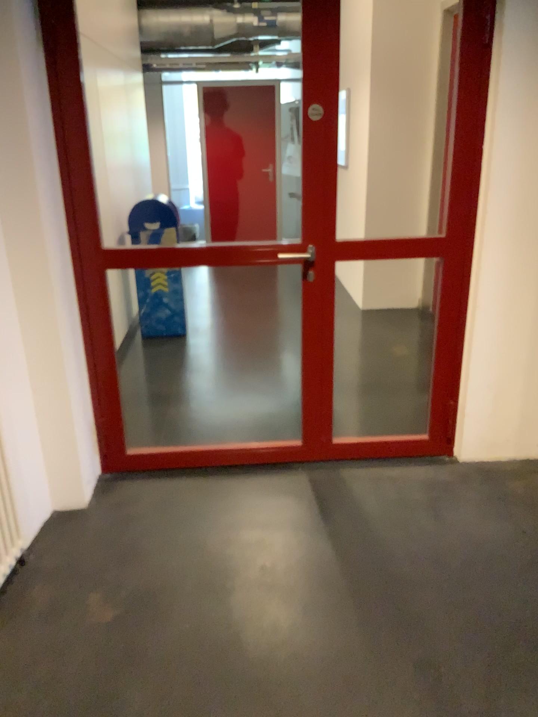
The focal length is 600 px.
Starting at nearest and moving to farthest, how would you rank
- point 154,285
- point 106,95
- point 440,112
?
point 440,112
point 106,95
point 154,285

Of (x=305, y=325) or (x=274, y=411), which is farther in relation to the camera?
(x=274, y=411)

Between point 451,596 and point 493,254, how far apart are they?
1.42 meters

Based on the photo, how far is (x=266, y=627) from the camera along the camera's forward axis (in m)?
2.00

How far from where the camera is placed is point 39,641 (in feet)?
6.48

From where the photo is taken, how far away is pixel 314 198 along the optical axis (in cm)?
256

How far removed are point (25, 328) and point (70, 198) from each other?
1.83 ft

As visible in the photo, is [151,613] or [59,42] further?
[59,42]

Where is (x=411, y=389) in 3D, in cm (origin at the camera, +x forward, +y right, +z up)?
(380, 91, -24)

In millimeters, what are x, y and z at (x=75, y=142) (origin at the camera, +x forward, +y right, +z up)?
(2408, -765, 828)

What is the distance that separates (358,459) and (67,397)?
1.41 metres

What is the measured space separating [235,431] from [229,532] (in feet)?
2.89

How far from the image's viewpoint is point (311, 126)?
97.0 inches

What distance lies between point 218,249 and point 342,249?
1.77 feet

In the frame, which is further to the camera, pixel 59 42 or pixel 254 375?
pixel 254 375

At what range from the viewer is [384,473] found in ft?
9.44

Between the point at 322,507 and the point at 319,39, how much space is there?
191cm

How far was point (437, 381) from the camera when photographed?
2910 mm

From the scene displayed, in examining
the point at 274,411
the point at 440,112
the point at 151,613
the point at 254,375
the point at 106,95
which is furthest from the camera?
the point at 106,95

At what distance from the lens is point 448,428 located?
2961 mm

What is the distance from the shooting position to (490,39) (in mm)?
2375

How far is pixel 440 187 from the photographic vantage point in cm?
261

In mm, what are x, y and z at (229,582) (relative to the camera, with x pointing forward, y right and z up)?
(2199, -139, -844)
